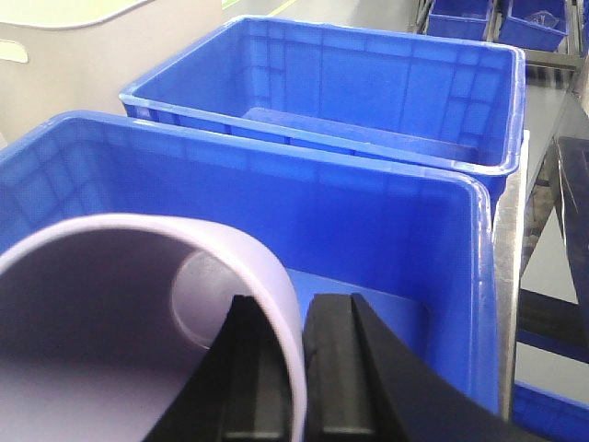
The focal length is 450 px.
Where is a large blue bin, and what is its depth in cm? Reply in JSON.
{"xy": [282, 82], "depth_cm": 74.5}
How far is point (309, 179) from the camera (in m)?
0.414
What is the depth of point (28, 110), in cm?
58.6
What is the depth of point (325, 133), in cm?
72.9
